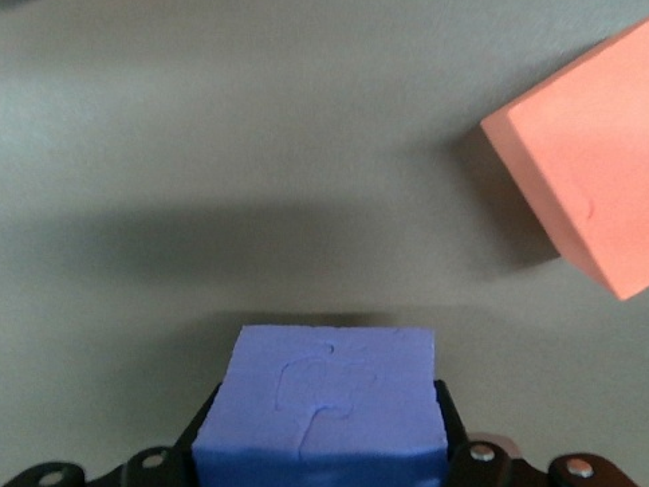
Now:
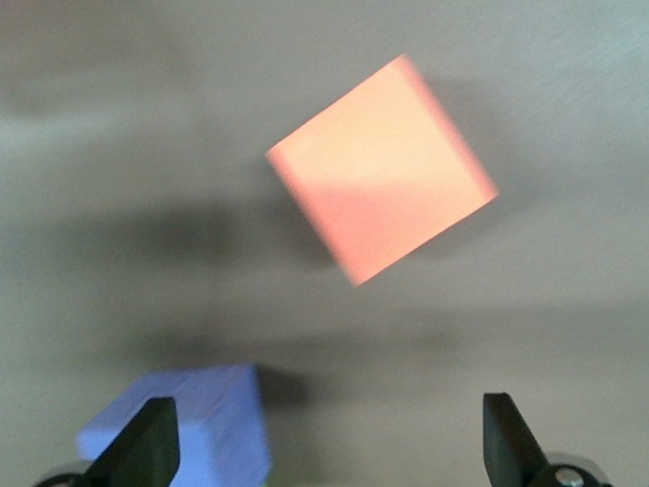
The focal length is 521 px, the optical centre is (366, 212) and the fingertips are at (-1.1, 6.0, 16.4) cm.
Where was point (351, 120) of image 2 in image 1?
[625, 75]
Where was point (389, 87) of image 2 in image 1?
out of view
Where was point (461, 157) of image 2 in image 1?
out of view
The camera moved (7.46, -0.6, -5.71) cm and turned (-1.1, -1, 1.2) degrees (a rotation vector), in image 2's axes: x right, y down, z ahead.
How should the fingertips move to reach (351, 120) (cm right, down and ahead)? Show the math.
Match in image 1: (625, 75)
Lens distortion: small
With the camera's turn undone = (625, 75) rotated by (1.1, 1, -1.2) degrees = (635, 57)
Disparity in x = 635 − 351 = 284 px
Pixels from centre = 635 − 366 = 269 px
Depth = (focal length × move right − pixels from centre × move ahead) ÷ disparity = (521 × 7.46 − 269 × (-5.71)) ÷ 284 = (3886.66 − (-1535.99)) ÷ 284 = 5422.65 ÷ 284 = 19.1 cm
Right of the camera = (x − centre x) × depth ÷ focal length = (351 − 366) × 19.1 ÷ 521 = -0.5 cm
Down from the camera = (y − centre y) × depth ÷ focal length = (120 − 212) × 19.1 ÷ 521 = -3.4 cm
Offset = (right, down, depth) − fingertips = (-0.5, -3.4, 19.1) − (-1.1, 6.0, 16.4) = (0.6, -9.4, 2.7) cm
If I closed now, would that point be between the fingertips? no
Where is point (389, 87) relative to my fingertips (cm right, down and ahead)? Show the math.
Match in image 1: out of view, so can't triangulate
Depth ≈ 18.6 cm
Right of the camera = (x − centre x) × depth ÷ focal length = (389 − 366) × 18.6 ÷ 521 = 0.8 cm
Down from the camera = (y − centre y) × depth ÷ focal length = (87 − 212) × 18.6 ÷ 521 = -4.5 cm
Offset = (right, down, depth) − fingertips = (0.8, -4.5, 18.6) − (-1.1, 6.0, 16.4) = (1.9, -10.5, 2.2) cm
If I closed now, would that point be between the fingertips? no
